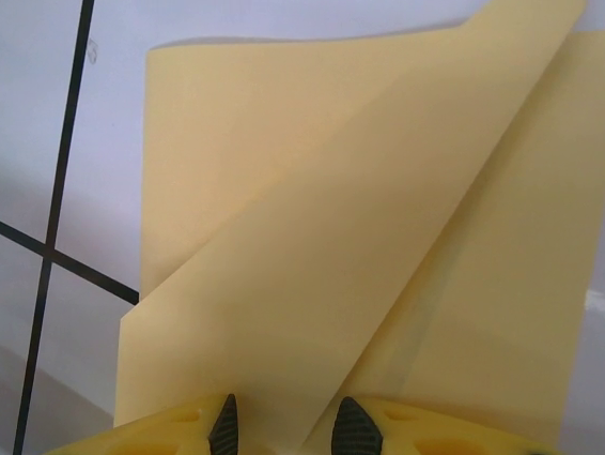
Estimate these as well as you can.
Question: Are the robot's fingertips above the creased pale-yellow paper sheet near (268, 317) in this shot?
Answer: No.

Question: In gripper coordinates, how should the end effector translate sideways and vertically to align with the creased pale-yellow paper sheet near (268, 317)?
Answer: Left by 0.6 cm, up by 2.1 cm.

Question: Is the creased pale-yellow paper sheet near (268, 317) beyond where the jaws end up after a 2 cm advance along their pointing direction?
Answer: No.

